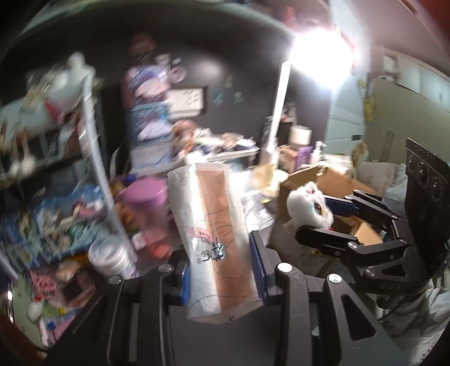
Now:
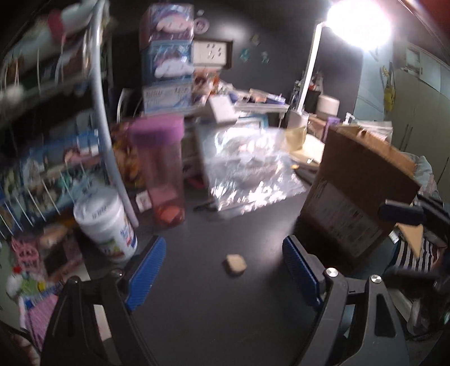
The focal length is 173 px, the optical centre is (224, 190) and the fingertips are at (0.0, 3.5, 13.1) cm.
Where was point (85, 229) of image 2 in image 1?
[98, 268]
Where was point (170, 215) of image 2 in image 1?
[162, 251]
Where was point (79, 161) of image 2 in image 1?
[88, 216]
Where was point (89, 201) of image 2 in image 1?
[101, 247]
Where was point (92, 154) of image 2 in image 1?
[97, 208]
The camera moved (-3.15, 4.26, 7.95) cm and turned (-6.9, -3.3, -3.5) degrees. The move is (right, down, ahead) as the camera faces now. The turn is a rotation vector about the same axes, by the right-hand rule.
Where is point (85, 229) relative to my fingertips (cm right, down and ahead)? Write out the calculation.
Same point in image 1: (98, 268)
Lens distortion: too large to triangulate
Depth ≈ 15.5 cm
Right of the camera ≈ -16.9 cm
Down from the camera ≈ 4.8 cm
From the fingertips = (right, down, depth) - fingertips = (-16.9, 4.8, 15.5) - (0.0, 3.5, 13.1) = (-16.9, 1.3, 2.4) cm
Between the fingers? no
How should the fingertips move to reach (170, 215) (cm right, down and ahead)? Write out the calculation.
Same point in image 1: (162, 251)
Lens distortion: too large to triangulate
Depth ≈ 26.0 cm
Right of the camera ≈ -8.4 cm
Down from the camera ≈ 3.9 cm
From the fingertips = (right, down, depth) - fingertips = (-8.4, 3.9, 26.0) - (0.0, 3.5, 13.1) = (-8.4, 0.4, 12.9) cm
Between the fingers? no
